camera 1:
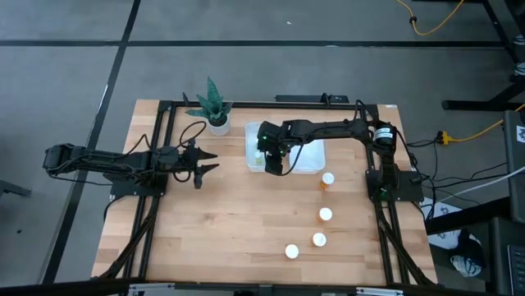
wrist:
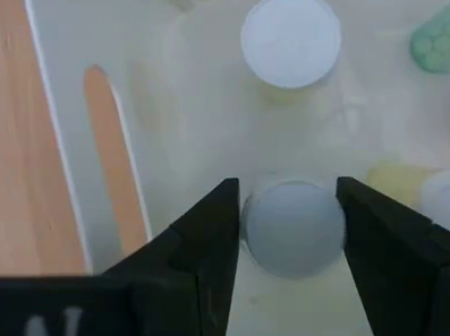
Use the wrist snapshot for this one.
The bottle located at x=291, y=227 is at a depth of 9.1 centimeters.
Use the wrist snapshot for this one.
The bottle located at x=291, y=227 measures 2.5 centimeters across.
